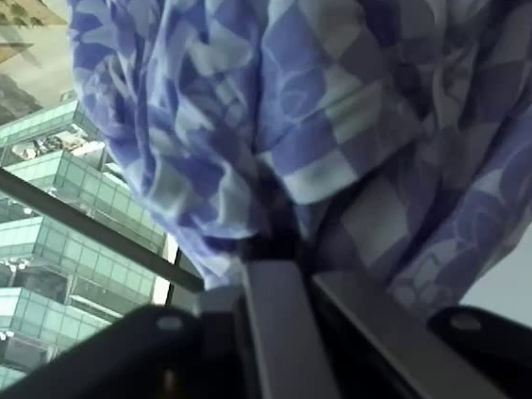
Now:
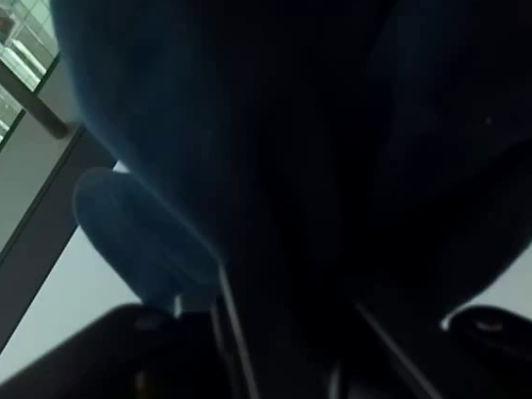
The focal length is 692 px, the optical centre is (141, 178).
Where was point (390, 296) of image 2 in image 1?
on the gripper
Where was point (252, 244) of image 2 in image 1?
moved
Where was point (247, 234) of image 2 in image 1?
moved
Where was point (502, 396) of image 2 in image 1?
on the gripper
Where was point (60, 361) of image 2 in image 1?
on the gripper
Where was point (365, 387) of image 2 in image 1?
on the gripper
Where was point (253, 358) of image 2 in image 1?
on the gripper
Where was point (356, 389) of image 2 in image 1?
on the gripper
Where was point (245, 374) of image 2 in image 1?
on the gripper
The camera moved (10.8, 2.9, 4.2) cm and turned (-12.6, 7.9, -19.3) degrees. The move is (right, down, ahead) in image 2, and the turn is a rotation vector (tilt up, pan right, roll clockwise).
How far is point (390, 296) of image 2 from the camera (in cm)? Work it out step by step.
Same point in image 1: it moves with the camera, so can't triangulate
Depth by eye ~ 12.7 cm
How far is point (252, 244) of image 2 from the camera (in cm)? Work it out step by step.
Same point in image 1: it moved, so can't triangulate
Depth by eye ~ 13.7 cm
